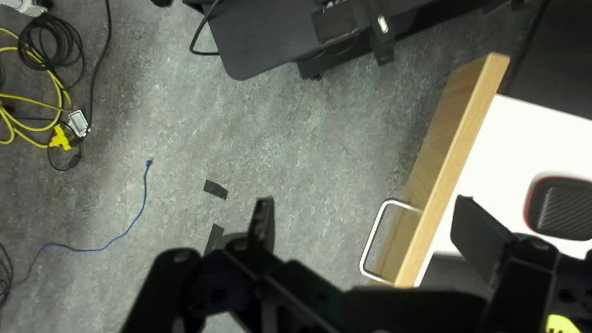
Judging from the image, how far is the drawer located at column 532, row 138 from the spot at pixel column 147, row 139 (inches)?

50.9

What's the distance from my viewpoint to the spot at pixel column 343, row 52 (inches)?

41.3

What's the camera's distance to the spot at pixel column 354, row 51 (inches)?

41.0

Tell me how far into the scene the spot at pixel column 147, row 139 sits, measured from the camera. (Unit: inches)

52.8

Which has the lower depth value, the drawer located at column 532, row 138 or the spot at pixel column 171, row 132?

drawer located at column 532, row 138

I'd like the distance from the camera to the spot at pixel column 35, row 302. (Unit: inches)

64.4

